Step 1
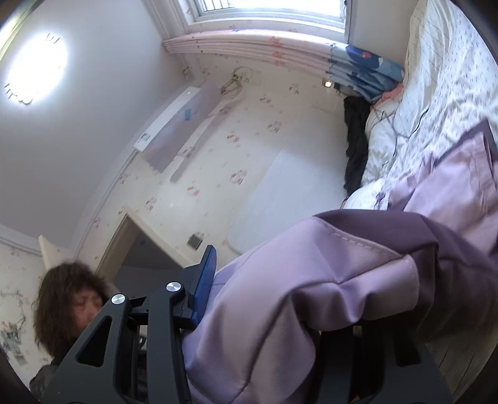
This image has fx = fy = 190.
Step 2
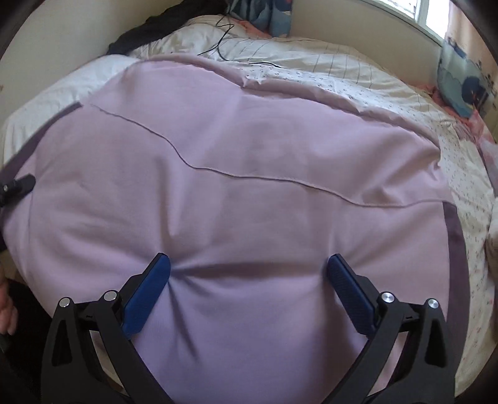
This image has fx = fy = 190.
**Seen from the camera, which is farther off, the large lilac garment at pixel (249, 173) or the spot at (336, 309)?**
The large lilac garment at pixel (249, 173).

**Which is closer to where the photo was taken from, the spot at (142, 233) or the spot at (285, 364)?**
The spot at (285, 364).

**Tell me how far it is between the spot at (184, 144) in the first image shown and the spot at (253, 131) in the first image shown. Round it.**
Approximately 0.6 m.

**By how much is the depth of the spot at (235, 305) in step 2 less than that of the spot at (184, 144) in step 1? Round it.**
1.4 m.

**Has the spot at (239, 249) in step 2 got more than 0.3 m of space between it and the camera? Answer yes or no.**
No.

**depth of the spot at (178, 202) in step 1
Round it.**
Approximately 1.3 m.

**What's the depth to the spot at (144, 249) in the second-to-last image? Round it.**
Approximately 2.2 m.

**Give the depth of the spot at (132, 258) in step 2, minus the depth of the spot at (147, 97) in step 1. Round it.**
-1.4 m.

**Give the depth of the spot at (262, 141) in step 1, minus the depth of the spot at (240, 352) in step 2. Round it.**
1.3 m.

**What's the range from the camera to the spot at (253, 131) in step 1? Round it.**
Approximately 1.4 m.

